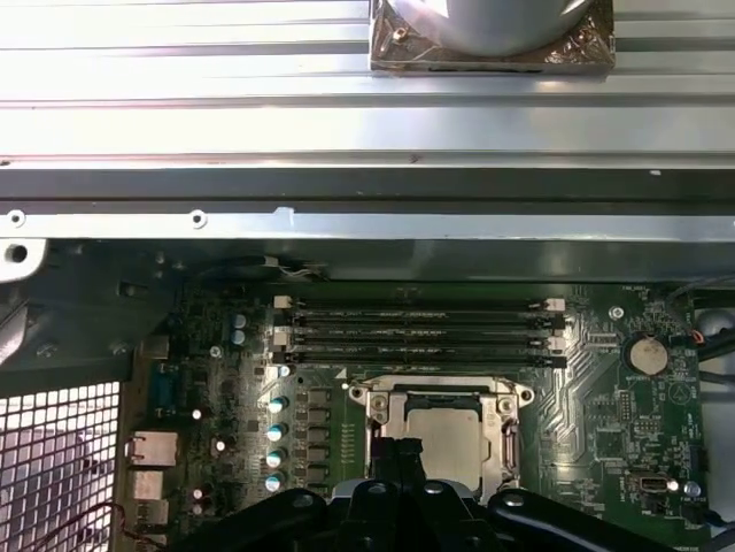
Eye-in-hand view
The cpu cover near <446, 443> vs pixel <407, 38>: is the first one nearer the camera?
Yes

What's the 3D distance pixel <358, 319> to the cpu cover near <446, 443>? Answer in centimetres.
~8.2 centimetres

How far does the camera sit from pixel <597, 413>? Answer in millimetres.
~250 millimetres

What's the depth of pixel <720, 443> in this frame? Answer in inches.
~10.1 inches

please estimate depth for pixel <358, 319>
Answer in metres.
~0.260 metres

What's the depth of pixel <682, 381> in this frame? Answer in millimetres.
~250 millimetres

